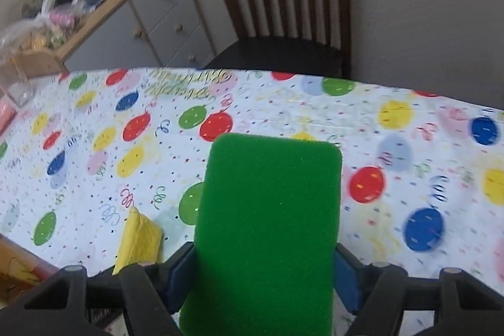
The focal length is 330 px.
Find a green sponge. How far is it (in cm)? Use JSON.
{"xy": [268, 215], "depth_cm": 13.6}
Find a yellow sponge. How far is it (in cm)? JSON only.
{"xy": [139, 243], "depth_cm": 28.5}
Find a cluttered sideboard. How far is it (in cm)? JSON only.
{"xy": [150, 22], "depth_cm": 87.9}
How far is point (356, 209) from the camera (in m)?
0.302
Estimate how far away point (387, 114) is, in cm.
35.9
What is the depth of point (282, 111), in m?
0.394
